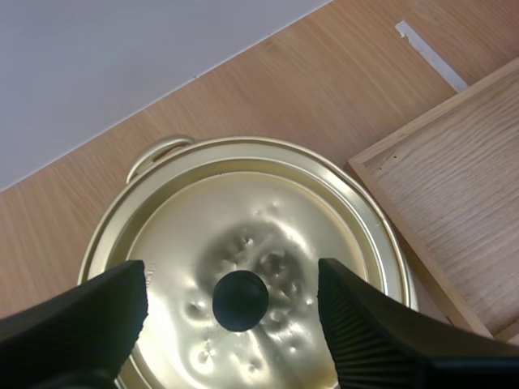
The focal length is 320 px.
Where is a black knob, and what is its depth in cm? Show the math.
Position in the image: (240, 295)
Edge pixels: (240, 271), (240, 331)
Apparent size = 331 − 271 = 60 px
True size ≈ 2.9 cm
Depth = focal length × true size ÷ apparent size = 320 × 2.9 ÷ 60 = 15.5 cm
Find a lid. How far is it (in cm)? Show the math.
Position in the image: (256, 208)
Edge pixels: (83, 263), (403, 263)
Apparent size = 403 − 83 = 320 px
True size ≈ 16.9 cm
Depth = focal length × true size ÷ apparent size = 320 × 16.9 ÷ 320 = 16.9 cm
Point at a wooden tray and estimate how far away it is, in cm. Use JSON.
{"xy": [442, 176], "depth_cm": 24.3}
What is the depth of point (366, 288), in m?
0.088
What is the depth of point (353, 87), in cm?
28.0
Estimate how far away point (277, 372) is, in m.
0.156
